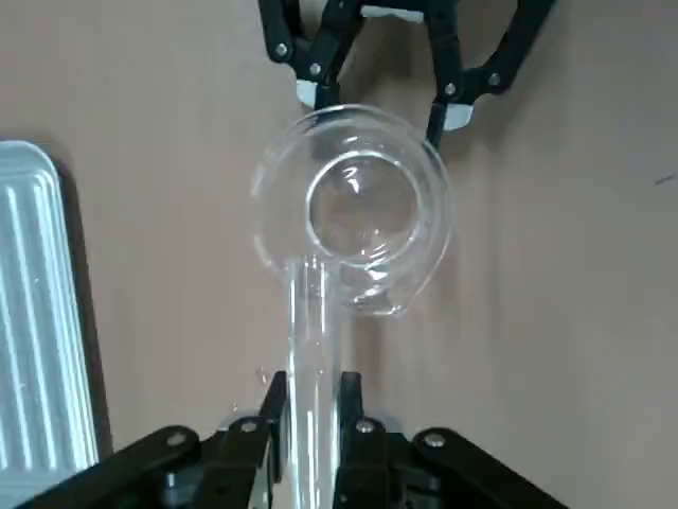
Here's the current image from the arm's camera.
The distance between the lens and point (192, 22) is 246 millimetres.
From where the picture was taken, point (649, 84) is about 223 millimetres away.
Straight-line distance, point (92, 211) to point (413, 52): 225 millimetres.
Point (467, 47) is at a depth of 231 millimetres.
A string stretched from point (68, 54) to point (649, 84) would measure 343 millimetres.
